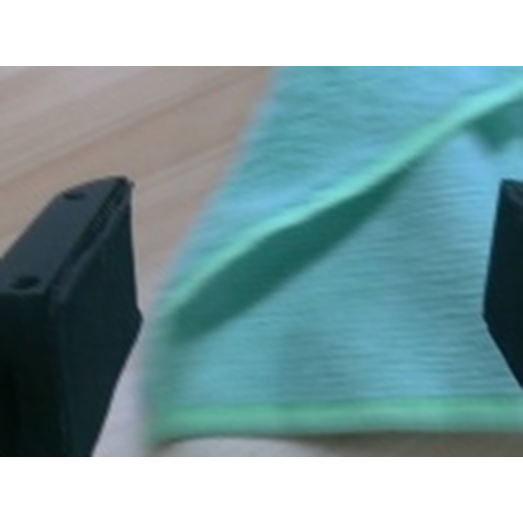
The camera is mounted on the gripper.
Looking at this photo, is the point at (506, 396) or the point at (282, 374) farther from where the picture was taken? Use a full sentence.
Of the pair the point at (506, 396) and the point at (282, 374), the one farther out is the point at (282, 374).
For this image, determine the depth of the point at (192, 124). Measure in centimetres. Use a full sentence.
In this image, the depth of the point at (192, 124) is roughly 19.5 centimetres.
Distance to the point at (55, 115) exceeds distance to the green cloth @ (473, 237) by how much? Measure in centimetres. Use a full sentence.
The range offset of the point at (55, 115) beyond the green cloth @ (473, 237) is 5.0 centimetres.
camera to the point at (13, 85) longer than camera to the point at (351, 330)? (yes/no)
yes
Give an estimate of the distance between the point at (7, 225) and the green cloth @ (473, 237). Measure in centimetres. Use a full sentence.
A string stretched from the point at (7, 225) to the green cloth @ (473, 237) would measure 12.1 centimetres.
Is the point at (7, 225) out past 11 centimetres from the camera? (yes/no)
yes
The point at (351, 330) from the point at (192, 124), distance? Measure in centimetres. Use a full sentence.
From the point at (351, 330) to the point at (192, 124) it is 8.0 centimetres.
